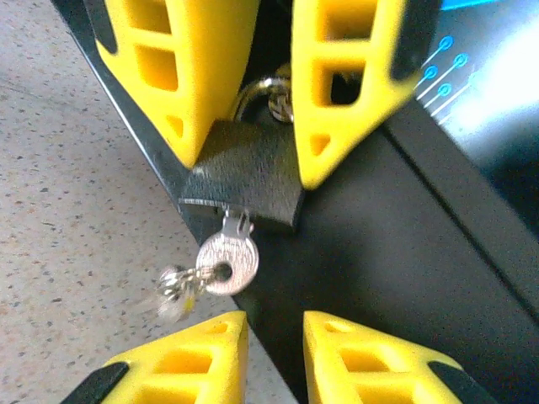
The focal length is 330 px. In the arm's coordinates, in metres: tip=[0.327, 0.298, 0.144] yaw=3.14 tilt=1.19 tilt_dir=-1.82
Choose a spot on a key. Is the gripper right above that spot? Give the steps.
Key: pixel (231, 247)
Going straight down, the gripper lands at: (151, 392)
Gap right in the image ≈ -0.016 m, after correcting for the viewing angle (in raw pixels, the point is right of the landing spot)
Gap up in the image ≈ 0.021 m
Image right, in the arm's axes = (cos(yaw), sin(yaw)) = (cos(3.14), sin(3.14)) = (-1.000, 0.002)
Image up, in the arm's axes = (-sin(yaw), cos(yaw)) = (-0.002, -1.000)
Move = gap right * image right + gap up * image up = -0.016 * (-1.000, 0.002) + 0.021 * (-0.002, -1.000) = (0.016, -0.021) m
New position = tip + move = (0.327, 0.298) + (0.016, -0.021) = (0.343, 0.277) m
Length of the move = sqrt(0.016^2 + (-0.021)^2) = 0.026 m
Lined up (within 0.02 m)? 0.026 >= 0.02, so no
